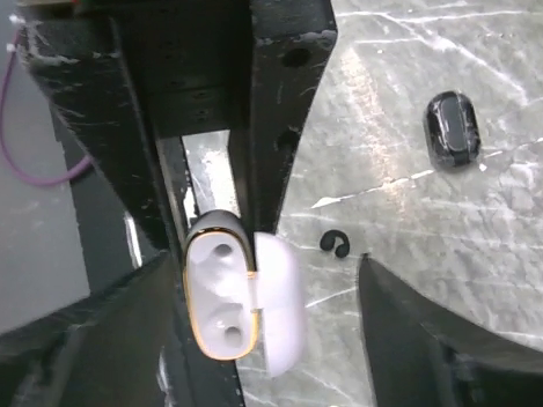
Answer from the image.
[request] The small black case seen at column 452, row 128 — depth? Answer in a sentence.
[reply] The depth of the small black case seen at column 452, row 128 is 37.9 cm.
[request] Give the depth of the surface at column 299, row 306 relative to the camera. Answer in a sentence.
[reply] From where the picture was taken, the surface at column 299, row 306 is about 15.2 cm away.
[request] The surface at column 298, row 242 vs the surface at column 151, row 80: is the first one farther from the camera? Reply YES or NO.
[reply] YES
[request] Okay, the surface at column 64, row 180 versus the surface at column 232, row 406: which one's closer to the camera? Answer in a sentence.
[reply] From the camera's viewpoint, the closer of the surface at column 64, row 180 and the surface at column 232, row 406 is the surface at column 232, row 406.
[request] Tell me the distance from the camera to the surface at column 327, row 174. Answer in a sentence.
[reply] In camera coordinates, the surface at column 327, row 174 has a depth of 41.5 cm.
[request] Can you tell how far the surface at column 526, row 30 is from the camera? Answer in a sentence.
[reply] The surface at column 526, row 30 is at a depth of 41.0 cm.
